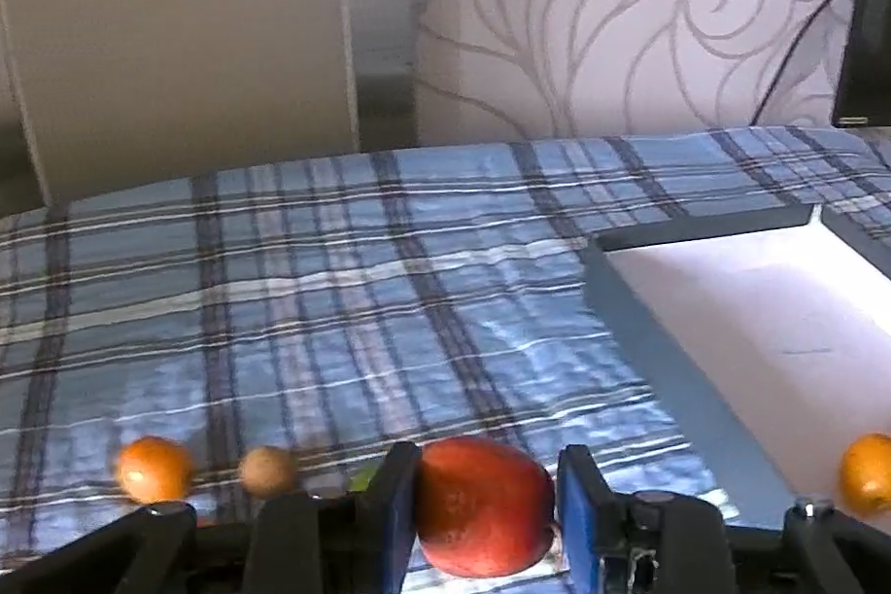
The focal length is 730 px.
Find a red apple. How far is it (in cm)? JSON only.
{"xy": [484, 500], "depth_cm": 13.4}
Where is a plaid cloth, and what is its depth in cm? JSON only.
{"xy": [344, 307], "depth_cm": 41.6}
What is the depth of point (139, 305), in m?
0.41
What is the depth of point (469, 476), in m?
0.14
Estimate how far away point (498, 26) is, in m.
0.65
